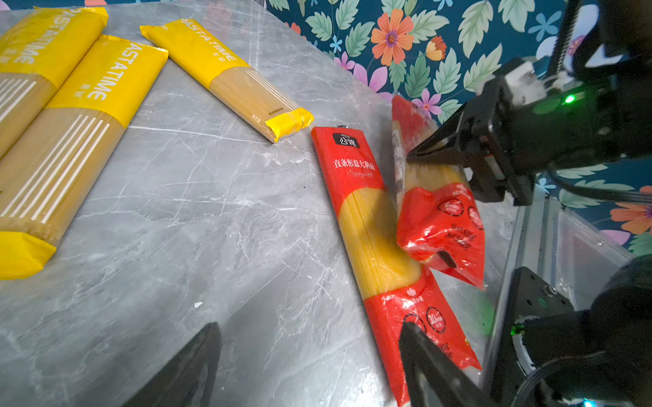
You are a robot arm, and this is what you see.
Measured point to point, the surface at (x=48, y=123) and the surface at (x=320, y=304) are 298 millimeters apart.
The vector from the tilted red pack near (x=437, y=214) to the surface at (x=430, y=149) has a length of 91 millimeters.
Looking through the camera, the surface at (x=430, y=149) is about 251 millimeters away.
